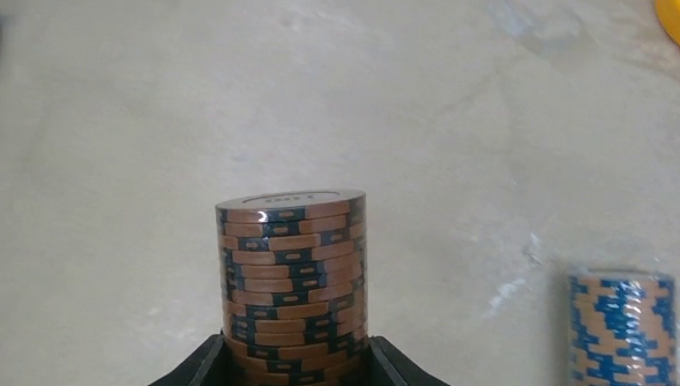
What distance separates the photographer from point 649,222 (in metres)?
0.238

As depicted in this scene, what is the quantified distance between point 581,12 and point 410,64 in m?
0.083

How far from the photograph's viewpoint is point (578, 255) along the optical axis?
0.242m

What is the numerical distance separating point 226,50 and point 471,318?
0.193m

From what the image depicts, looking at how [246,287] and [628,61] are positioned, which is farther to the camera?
[628,61]

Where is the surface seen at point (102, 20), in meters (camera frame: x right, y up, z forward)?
(-0.144, 0.104, 0.296)

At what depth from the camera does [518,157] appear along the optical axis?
250mm

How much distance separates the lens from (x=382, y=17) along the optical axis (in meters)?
0.267

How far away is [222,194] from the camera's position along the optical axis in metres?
0.275

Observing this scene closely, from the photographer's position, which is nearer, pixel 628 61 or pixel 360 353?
pixel 360 353

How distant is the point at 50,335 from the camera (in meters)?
0.287

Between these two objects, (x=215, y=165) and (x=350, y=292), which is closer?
(x=350, y=292)

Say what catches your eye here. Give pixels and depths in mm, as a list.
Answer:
- brown chip roll (293, 316): 118 mm

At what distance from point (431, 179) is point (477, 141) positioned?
0.095ft

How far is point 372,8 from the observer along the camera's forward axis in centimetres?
26.8

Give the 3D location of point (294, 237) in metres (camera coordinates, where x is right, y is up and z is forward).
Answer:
(-0.011, -0.010, 0.116)

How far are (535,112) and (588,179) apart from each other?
0.040 metres

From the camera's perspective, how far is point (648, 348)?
0.649 feet
